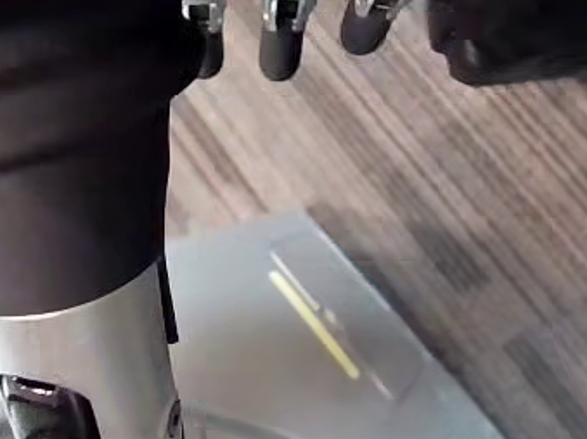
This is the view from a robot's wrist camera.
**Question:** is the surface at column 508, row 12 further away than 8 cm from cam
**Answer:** yes

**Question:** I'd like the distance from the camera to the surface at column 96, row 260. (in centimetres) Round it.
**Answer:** 6 cm

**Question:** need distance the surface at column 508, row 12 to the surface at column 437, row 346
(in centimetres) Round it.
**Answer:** 36 cm

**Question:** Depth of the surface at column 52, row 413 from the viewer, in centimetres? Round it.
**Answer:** 6 cm

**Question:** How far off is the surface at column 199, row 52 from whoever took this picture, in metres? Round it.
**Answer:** 0.06 m

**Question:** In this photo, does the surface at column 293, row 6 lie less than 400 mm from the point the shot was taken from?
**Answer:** yes

